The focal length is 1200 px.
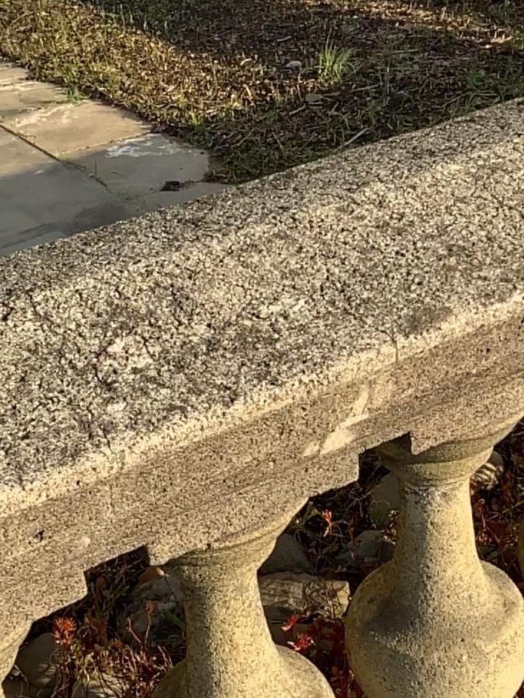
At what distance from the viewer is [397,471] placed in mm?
1170

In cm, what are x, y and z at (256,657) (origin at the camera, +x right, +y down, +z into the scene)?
(-1, 29, 112)

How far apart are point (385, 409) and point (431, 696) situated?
45 centimetres

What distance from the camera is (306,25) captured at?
478 cm

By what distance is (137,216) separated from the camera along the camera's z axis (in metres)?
1.04

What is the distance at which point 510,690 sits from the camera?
1.31 meters

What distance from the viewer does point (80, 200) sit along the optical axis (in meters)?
3.50

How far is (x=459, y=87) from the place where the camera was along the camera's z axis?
13.1 feet

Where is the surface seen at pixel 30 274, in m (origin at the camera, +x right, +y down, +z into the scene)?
(-0.18, -0.06, 0.94)

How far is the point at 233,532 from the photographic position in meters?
0.99

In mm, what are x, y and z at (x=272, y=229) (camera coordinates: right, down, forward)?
(9, -95, 972)

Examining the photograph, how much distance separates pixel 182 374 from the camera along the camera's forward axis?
2.66 feet

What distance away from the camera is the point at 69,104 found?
4349 mm
